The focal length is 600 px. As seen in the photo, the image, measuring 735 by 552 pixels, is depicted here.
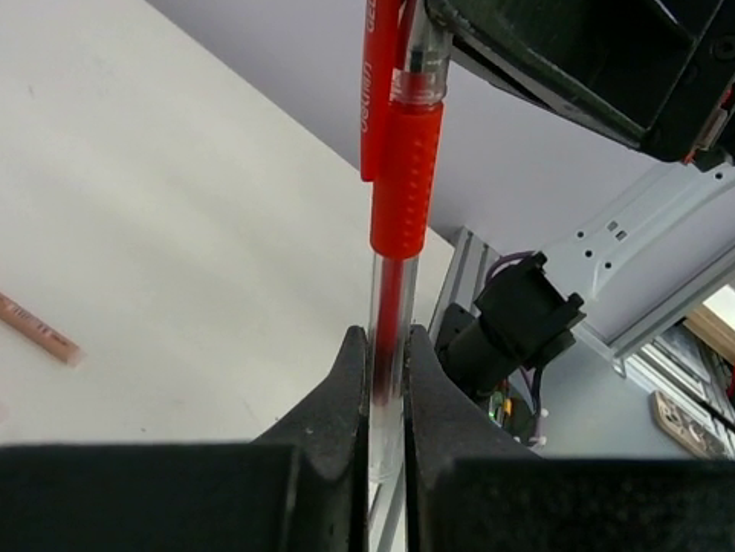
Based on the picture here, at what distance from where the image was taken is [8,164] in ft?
1.480

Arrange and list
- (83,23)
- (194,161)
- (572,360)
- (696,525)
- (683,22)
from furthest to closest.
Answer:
(572,360), (83,23), (194,161), (683,22), (696,525)

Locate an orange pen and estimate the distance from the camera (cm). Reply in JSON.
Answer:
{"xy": [8, 301], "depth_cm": 37.0}

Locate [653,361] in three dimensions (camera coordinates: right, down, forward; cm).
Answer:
(45.6, 13.7, 93.5)

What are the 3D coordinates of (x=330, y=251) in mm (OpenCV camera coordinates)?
(-37, -26, 626)

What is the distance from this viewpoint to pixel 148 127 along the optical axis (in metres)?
0.582

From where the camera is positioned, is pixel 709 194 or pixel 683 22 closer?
pixel 683 22

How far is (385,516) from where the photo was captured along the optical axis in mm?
111

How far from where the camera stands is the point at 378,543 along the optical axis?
0.089 m

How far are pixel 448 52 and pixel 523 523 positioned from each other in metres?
0.074

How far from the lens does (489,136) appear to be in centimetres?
79.1

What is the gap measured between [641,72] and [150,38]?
2.277 ft

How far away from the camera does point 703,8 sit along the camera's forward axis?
0.393 ft

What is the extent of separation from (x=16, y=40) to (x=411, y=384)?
60.4 centimetres

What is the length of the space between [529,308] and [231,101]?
16.97 inches

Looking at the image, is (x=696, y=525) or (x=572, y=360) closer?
(x=696, y=525)

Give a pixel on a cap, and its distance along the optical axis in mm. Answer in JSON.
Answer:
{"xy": [388, 19], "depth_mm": 83}

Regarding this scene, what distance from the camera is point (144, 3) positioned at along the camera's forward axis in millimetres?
750

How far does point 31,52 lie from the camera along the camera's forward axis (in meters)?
0.554
